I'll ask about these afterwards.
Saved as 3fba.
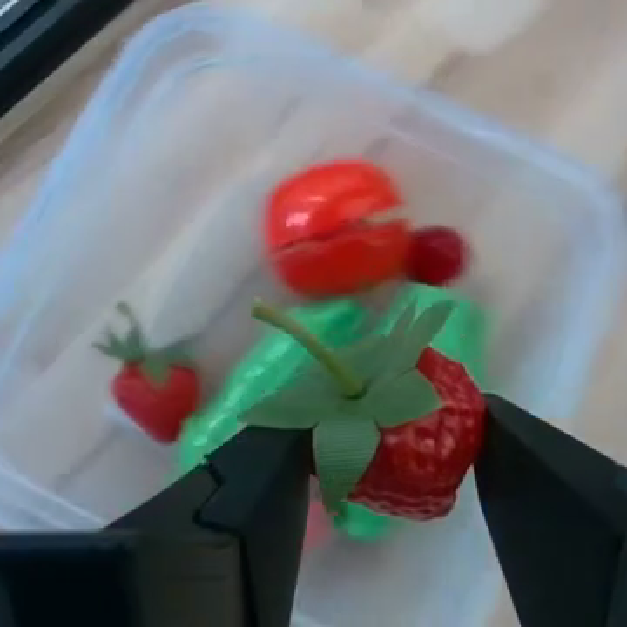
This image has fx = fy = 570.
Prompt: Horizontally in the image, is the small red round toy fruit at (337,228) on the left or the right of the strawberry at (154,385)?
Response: right

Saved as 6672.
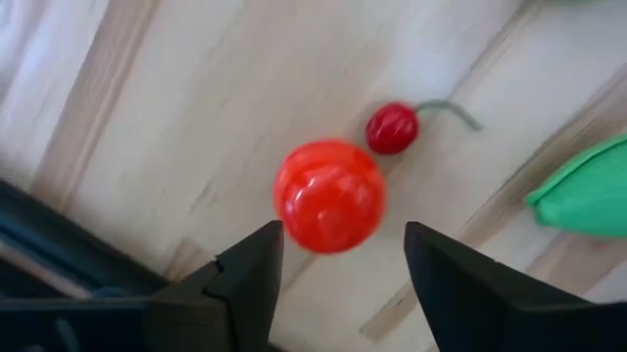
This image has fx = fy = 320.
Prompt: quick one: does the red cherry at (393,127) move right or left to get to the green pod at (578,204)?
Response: right

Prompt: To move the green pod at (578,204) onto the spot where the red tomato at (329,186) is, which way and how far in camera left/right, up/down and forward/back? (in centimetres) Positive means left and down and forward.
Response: (11.7, -0.9, -0.8)

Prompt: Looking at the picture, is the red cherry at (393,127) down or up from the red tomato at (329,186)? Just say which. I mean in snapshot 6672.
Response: up

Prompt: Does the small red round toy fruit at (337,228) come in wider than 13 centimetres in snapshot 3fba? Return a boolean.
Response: false

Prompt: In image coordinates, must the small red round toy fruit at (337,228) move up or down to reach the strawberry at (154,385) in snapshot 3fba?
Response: down

